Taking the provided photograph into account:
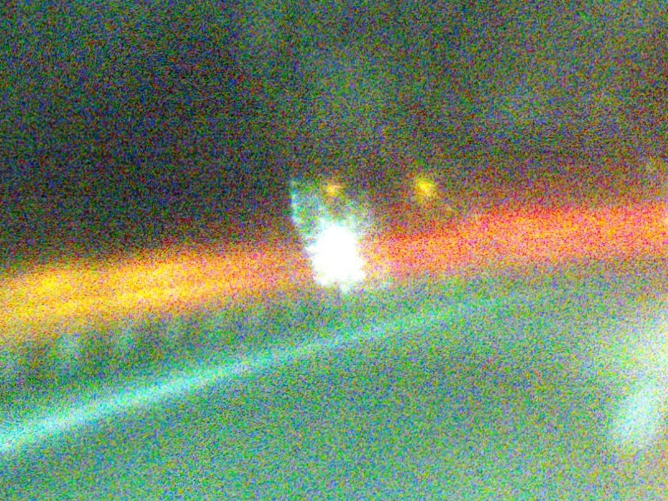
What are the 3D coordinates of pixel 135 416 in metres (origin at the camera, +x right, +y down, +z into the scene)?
(-1.36, 1.13, 19.59)

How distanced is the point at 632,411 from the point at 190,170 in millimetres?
23139

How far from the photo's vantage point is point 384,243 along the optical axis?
36150mm

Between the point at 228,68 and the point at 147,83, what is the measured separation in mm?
1376

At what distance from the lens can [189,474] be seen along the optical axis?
16.0m

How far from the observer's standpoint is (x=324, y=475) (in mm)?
15406

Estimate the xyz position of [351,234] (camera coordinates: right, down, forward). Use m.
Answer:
(0.22, -0.20, 36.13)

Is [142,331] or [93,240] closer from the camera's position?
[142,331]

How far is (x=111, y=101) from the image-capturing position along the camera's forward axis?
43794mm

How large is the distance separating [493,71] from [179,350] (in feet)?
123

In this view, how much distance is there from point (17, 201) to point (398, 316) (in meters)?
5.41

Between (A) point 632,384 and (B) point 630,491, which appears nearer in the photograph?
(B) point 630,491

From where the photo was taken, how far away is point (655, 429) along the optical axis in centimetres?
1934

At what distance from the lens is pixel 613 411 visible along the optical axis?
21027 mm

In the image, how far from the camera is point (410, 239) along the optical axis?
36123 mm

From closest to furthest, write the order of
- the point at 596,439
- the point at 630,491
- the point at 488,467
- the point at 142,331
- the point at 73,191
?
the point at 630,491, the point at 488,467, the point at 596,439, the point at 142,331, the point at 73,191

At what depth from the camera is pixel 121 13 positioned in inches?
1736

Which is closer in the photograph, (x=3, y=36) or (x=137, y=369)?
(x=137, y=369)

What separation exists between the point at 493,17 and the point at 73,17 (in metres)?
22.8

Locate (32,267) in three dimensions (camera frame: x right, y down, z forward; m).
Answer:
(-3.72, 0.21, 35.31)

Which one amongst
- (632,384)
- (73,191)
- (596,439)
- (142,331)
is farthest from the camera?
(73,191)

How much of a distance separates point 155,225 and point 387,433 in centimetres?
2415

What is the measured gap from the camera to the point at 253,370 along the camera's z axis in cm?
2554
